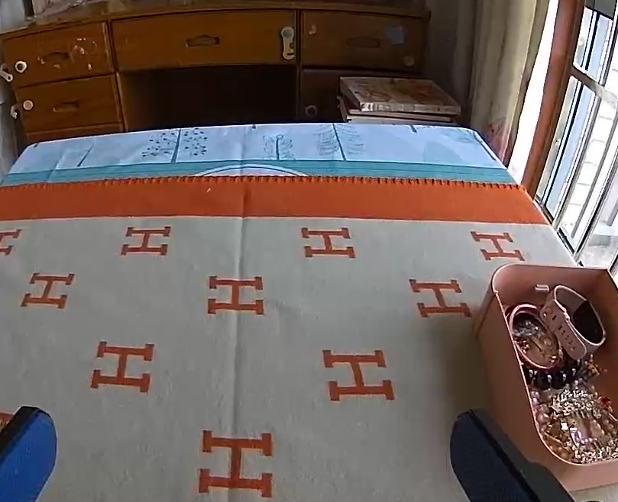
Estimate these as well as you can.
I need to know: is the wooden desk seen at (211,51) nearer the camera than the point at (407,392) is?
Nope.
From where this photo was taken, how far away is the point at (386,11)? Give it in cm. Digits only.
110
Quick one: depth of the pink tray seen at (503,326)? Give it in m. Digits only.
0.32
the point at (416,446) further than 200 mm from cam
Yep.
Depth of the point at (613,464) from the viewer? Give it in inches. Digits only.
9
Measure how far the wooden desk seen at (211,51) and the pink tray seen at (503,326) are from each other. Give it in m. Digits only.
1.08
